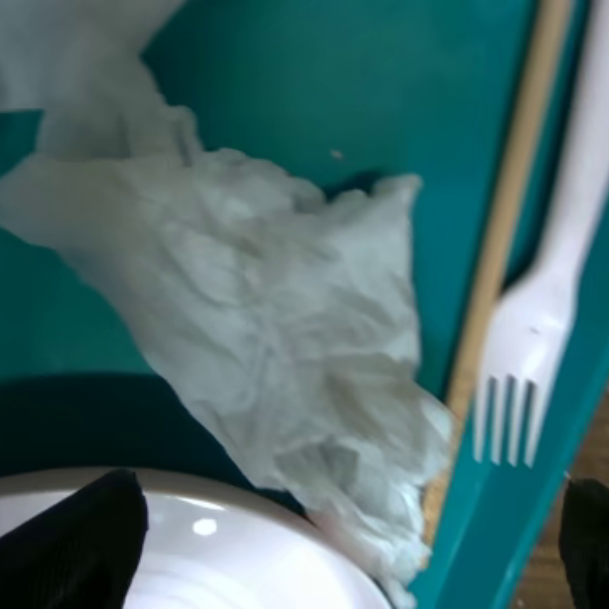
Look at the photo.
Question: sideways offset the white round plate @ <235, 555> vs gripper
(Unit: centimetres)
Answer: 3.3 to the left

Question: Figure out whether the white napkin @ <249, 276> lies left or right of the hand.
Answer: left

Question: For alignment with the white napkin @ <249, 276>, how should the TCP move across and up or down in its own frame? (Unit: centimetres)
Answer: 2.0 to the left; 3.0 up

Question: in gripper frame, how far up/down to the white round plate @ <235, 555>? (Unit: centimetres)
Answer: 6.1 down

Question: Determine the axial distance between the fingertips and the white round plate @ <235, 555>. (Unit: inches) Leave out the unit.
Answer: 1.5

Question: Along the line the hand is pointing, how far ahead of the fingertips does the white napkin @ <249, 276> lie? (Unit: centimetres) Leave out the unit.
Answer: 2.8

